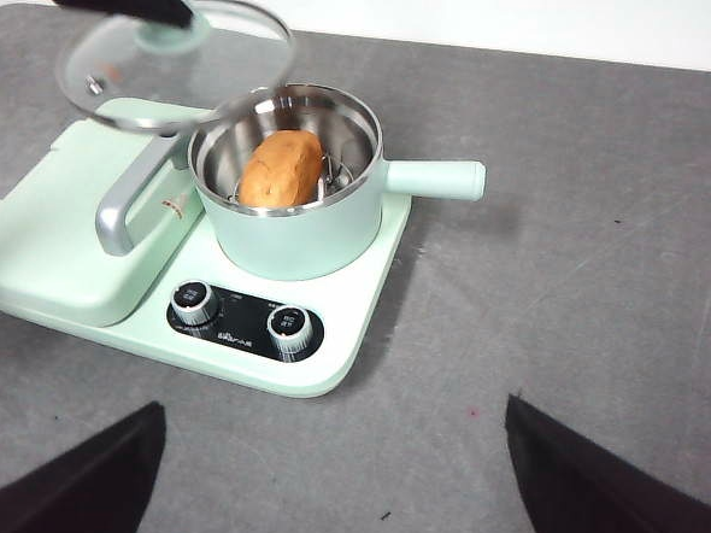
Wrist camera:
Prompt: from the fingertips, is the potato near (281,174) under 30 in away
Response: yes

